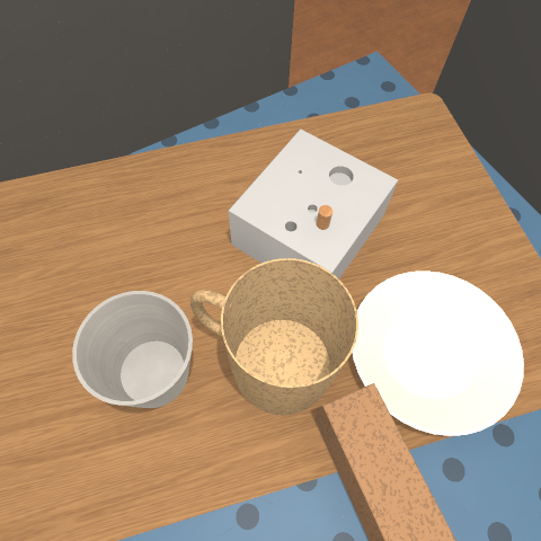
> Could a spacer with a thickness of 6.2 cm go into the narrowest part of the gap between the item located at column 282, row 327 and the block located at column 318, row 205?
Nope
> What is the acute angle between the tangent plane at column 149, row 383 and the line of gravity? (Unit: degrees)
Approx. 90 degrees
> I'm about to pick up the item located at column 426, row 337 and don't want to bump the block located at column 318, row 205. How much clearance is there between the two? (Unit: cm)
Approx. 3.2 cm
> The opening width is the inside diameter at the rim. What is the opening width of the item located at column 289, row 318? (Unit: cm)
Approx. 9.4 cm
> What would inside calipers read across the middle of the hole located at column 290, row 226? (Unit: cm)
Approx. 1.1 cm
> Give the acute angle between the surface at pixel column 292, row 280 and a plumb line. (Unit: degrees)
Approx. 1 degree
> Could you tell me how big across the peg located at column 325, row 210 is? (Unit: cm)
Approx. 1.2 cm
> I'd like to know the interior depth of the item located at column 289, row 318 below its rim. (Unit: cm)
Approx. 11.5 cm
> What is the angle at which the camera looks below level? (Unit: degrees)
Approx. 63 degrees
